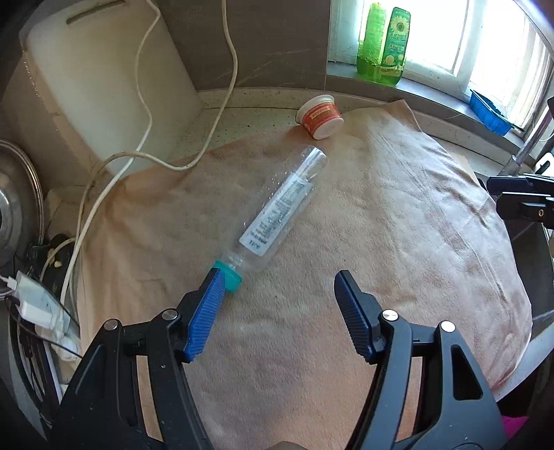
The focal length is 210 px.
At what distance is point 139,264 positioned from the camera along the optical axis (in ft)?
0.73

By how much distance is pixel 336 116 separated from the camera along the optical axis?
283 millimetres

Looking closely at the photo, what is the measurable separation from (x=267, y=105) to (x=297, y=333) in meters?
0.42

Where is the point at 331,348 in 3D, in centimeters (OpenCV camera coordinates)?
(5.1, 12.5, 17.3)

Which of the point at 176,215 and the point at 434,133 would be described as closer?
the point at 176,215

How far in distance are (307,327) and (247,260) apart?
9.5 centimetres

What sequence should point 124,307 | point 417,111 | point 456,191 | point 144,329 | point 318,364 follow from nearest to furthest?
point 144,329, point 318,364, point 124,307, point 456,191, point 417,111

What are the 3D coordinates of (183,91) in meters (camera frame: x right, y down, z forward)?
(-0.193, -0.261, 0.349)

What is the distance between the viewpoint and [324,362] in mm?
166

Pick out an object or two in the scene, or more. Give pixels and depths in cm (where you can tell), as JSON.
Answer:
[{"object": "teal cap", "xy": [229, 275]}, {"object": "white cutting board", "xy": [104, 69]}, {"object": "beige towel", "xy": [381, 225], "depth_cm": 23.7}, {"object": "empty clear plastic bottle", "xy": [280, 211]}]

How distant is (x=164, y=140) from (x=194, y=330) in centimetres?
35.2

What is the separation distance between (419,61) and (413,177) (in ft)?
1.21

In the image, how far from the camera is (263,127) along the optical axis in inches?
14.92

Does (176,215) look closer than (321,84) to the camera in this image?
Yes

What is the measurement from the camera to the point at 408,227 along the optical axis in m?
0.23

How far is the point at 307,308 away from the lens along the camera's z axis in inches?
7.79

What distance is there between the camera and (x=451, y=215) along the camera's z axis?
0.756ft

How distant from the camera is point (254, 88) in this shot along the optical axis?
1.260 ft
